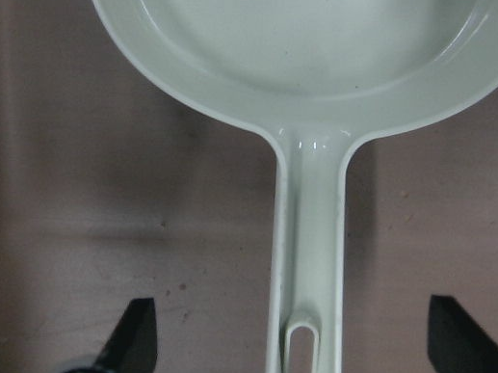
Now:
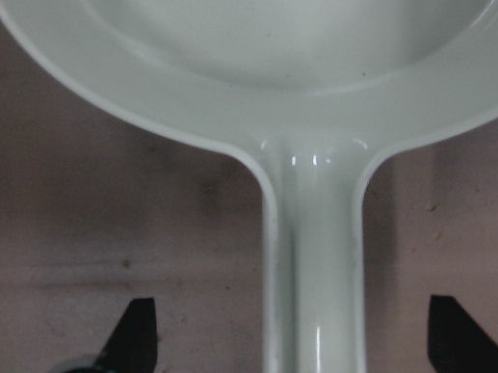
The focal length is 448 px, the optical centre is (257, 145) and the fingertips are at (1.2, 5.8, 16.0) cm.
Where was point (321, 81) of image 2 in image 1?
[323, 90]
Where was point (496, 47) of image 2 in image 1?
[455, 72]
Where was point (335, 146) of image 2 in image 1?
[329, 135]
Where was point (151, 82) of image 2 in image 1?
[198, 83]
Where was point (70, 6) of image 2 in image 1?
[142, 22]
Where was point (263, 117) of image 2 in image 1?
[279, 113]
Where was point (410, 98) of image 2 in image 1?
[388, 106]
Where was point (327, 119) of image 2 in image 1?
[326, 117]
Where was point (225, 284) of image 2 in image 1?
[239, 245]
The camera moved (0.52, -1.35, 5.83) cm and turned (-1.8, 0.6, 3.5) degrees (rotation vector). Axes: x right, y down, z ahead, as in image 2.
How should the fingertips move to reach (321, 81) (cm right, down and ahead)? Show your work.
In image 1: (323, 90)
Lens distortion: small
With the camera's turn undone = (323, 90) rotated by (1.8, -0.6, -3.5) degrees = (315, 72)
Parallax in y = 72 - 81 = -9 px, too small to triangulate
Depth by eye: about 19.4 cm
Right of the camera = (x - centre x) * depth / focal length = (321 - 257) * 19.4 / 448 = 2.8 cm
Down from the camera = (y - centre y) * depth / focal length = (81 - 145) * 19.4 / 448 = -2.8 cm
Offset = (right, down, depth) - fingertips = (2.8, -2.8, 19.4) - (1.2, 5.8, 16.0) = (1.6, -8.6, 3.4) cm
Is that point where the fingertips would close? no
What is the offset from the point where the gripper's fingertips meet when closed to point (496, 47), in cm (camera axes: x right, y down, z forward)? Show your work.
In image 1: (455, 72)
Lens distortion: small
With the camera's turn undone = (455, 72) rotated by (1.8, -0.6, -3.5) degrees = (445, 46)
Parallax in x = 445 - 496 = -51 px
Pixels from centre = 445 - 257 = 188 px
Depth = (focal length * move right - pixels from centre * move ahead) / parallax = (448 * 0.52 - 188 * 5.83) / (-51) = (232.96 - 1096.04) / (-51) = -863.08 / (-51) = 16.9 cm
Right of the camera = (x - centre x) * depth / focal length = (496 - 257) * 16.9 / 448 = 9.0 cm
Down from the camera = (y - centre y) * depth / focal length = (47 - 145) * 16.9 / 448 = -3.7 cm
Offset = (right, down, depth) - fingertips = (9.0, -3.7, 16.9) - (1.2, 5.8, 16.0) = (7.8, -9.5, 0.9) cm
Is that point where the fingertips would close? no
